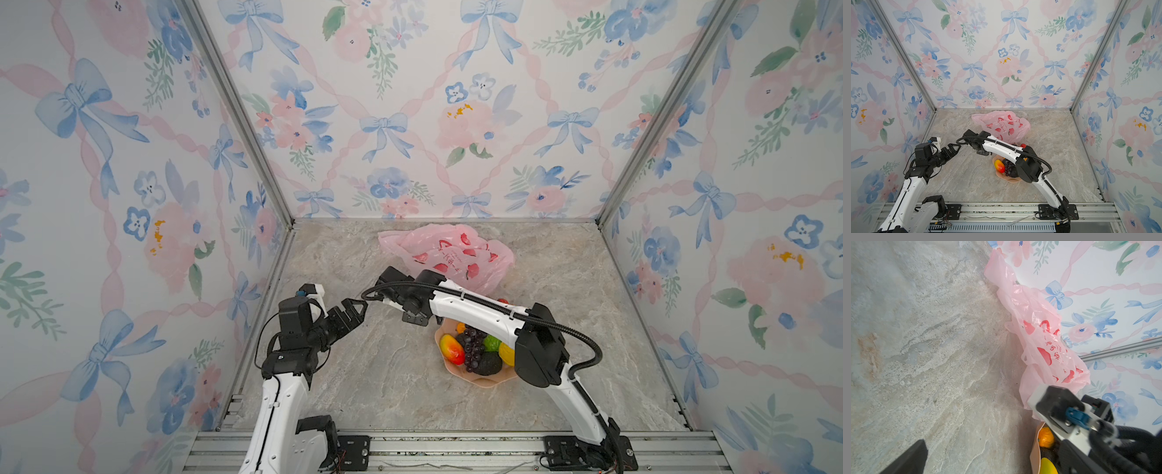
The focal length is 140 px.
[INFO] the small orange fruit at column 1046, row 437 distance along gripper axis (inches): 6.5
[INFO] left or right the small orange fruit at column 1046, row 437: right
